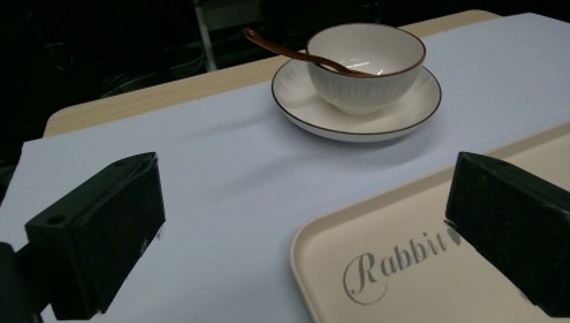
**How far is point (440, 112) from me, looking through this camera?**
32.5 centimeters.

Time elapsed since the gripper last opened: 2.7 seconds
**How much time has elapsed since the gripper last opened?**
2.7 seconds

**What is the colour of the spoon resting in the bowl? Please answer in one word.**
Brown

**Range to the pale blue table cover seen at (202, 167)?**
28.5 centimeters.

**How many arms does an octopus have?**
Eight arms

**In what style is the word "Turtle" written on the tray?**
The word is "Rabbit", in decorative lettering.

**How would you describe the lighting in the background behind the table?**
The background behind the table is very dark, with little detail visible.

